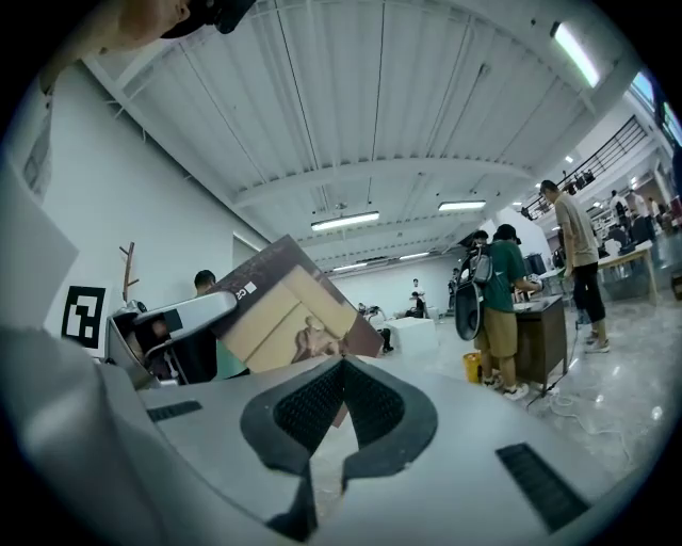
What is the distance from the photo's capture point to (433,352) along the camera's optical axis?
8.437ft

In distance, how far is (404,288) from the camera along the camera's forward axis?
5.16m

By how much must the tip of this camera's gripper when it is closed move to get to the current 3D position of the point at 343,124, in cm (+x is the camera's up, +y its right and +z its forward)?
(157.9, 2.5, 120.0)

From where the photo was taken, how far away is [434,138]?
1.49 metres

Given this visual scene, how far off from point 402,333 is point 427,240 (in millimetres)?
3256

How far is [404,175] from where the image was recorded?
2146 mm

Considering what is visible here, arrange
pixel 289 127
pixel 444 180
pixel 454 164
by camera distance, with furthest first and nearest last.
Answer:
pixel 444 180 > pixel 454 164 > pixel 289 127

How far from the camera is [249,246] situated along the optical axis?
2721 mm

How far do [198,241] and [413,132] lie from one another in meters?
2.76

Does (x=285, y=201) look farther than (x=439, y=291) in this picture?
No

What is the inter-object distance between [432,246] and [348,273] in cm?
281.3

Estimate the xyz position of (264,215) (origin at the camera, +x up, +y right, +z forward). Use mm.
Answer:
(982, -1339, 2553)

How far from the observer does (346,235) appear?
362.9cm

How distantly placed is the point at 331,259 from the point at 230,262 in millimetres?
3161

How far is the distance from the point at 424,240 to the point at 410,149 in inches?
138.25

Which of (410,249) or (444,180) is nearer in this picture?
(444,180)

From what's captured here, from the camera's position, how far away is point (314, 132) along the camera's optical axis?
135.7cm

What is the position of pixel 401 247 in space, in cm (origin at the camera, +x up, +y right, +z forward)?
(75.4, 182.7, 475.0)

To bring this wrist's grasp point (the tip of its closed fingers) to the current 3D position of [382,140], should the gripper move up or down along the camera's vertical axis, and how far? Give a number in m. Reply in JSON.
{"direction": "up", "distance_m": 1.599}

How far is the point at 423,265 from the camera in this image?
209.51 inches

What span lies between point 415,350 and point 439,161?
3.22 m

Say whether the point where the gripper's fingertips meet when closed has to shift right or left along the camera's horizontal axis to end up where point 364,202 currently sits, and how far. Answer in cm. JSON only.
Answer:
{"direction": "right", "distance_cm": 42.0}

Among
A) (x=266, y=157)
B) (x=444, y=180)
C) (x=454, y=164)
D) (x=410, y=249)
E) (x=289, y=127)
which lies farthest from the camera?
(x=410, y=249)

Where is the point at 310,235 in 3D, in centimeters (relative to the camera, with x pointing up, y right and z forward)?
(85.3, -71.4, 358.5)

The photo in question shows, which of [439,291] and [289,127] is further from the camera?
[439,291]

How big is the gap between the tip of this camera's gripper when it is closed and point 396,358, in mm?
3201

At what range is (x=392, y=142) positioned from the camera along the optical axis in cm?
157.3
